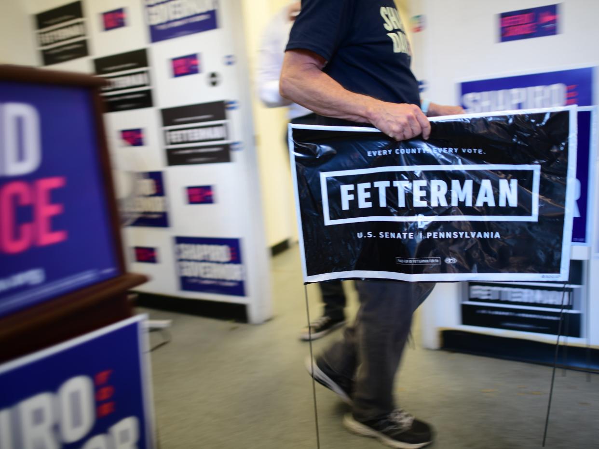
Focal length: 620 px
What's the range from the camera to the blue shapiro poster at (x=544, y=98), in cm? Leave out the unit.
186.4

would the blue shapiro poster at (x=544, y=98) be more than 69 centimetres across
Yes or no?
No

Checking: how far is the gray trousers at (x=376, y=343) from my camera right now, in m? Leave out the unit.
1.583

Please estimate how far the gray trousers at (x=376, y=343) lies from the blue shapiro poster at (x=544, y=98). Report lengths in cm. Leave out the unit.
91.9

